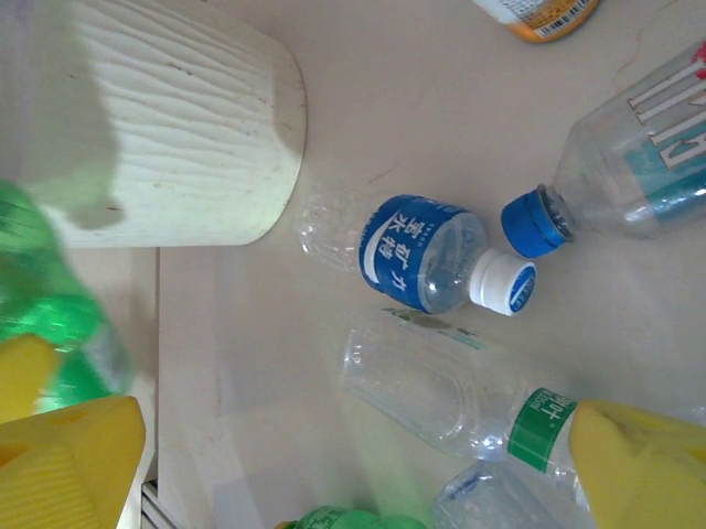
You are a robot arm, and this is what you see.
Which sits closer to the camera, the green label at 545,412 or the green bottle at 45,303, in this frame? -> The green bottle.
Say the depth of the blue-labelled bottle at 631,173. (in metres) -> 0.161 metres.
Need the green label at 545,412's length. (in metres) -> 0.034 metres.
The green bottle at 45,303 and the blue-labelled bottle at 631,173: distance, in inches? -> 8.6 inches.
